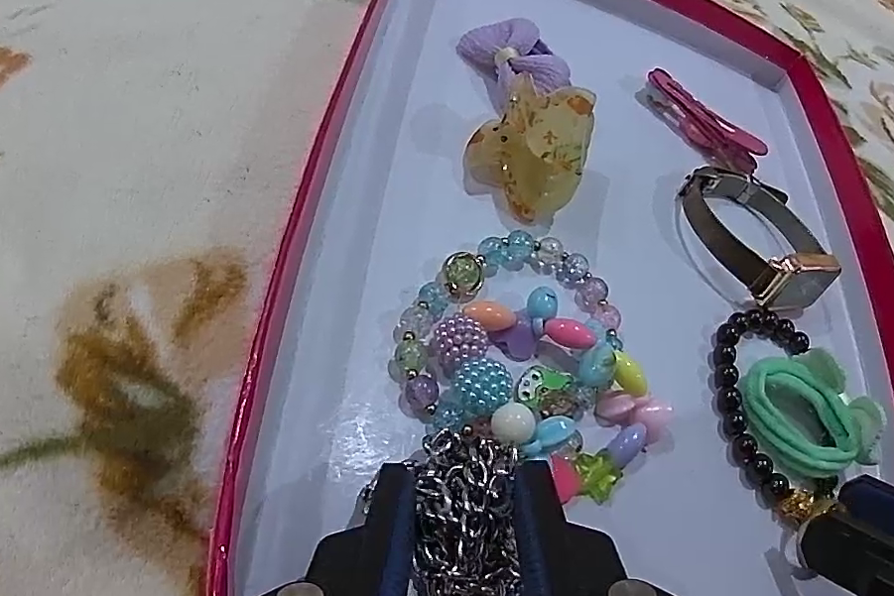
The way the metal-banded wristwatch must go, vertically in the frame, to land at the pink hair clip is up.
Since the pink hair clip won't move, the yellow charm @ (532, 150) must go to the right in the image to meet it.
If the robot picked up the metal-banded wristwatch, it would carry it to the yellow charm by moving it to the left in the frame.
